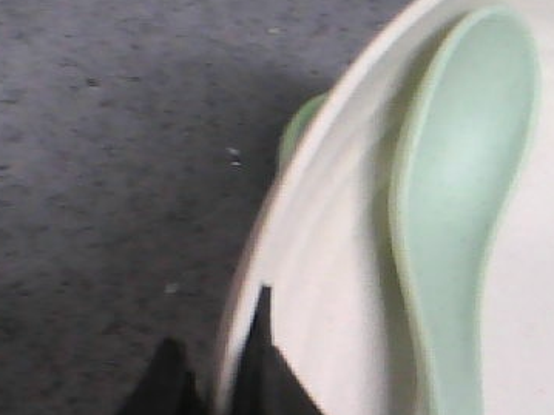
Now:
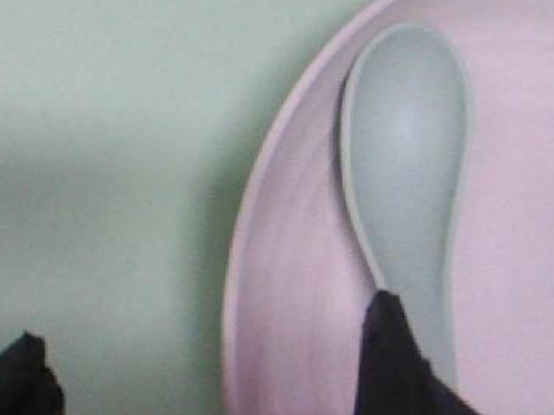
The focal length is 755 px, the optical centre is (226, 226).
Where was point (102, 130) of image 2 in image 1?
hidden
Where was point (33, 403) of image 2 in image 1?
on the gripper
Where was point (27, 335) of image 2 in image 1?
on the gripper
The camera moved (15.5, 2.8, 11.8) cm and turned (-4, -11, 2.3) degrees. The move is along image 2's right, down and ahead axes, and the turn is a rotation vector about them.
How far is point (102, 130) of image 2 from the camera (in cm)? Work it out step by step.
In image 1: hidden, so can't triangulate
Estimated depth ≈ 18.1 cm
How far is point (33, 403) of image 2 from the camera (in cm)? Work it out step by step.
In image 1: it moves with the camera, so can't triangulate
Estimated depth ≈ 10.5 cm
